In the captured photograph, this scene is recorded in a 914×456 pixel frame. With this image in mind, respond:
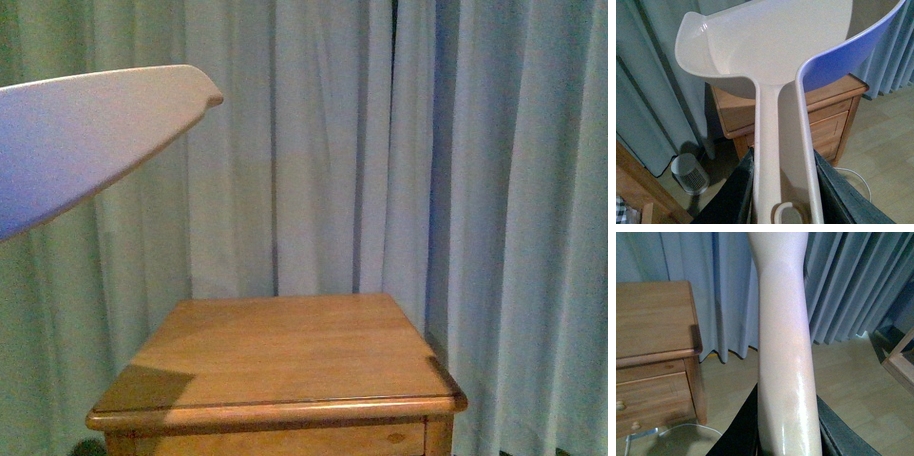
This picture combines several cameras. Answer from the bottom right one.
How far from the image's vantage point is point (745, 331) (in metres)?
0.983

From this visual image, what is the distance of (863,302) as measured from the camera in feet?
3.923

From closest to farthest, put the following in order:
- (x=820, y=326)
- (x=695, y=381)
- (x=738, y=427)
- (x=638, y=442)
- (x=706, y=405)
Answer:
(x=738, y=427)
(x=695, y=381)
(x=638, y=442)
(x=706, y=405)
(x=820, y=326)

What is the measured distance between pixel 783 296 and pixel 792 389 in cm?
4.1

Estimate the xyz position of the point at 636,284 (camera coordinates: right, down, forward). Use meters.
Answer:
(-0.456, -0.220, 0.654)

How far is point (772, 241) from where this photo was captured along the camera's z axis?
90mm

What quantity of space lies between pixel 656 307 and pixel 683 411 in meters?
0.358

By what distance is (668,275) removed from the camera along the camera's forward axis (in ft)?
2.245

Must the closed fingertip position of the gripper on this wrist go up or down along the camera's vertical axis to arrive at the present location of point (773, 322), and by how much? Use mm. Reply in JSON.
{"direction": "up", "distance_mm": 33}

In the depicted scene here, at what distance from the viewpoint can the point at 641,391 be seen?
1.653 feet

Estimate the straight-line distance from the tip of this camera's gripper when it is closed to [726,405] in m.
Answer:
0.865

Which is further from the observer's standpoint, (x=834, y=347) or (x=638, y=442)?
(x=834, y=347)

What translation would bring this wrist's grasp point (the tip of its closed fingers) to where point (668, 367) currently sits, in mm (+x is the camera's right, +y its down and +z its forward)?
(-261, 36, 385)

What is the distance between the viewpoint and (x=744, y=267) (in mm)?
770

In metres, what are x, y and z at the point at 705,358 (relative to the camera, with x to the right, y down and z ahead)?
(-0.355, 0.073, 1.103)

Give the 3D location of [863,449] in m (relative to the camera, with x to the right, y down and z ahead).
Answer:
(0.031, 0.033, 0.058)

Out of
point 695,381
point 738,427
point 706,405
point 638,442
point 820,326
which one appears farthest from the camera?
point 820,326

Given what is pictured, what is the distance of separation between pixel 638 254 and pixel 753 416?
0.771 metres

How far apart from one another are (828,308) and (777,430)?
1.185m

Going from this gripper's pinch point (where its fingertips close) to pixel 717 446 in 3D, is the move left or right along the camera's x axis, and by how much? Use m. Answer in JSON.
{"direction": "left", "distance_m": 0.023}

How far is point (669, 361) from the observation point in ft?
1.541

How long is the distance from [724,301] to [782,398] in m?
0.818

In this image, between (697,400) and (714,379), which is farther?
(714,379)

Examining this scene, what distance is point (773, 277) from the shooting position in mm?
88

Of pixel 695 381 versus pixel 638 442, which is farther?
pixel 638 442

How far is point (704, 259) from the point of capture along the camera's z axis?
28.59 inches

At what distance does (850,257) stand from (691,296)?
0.822 m
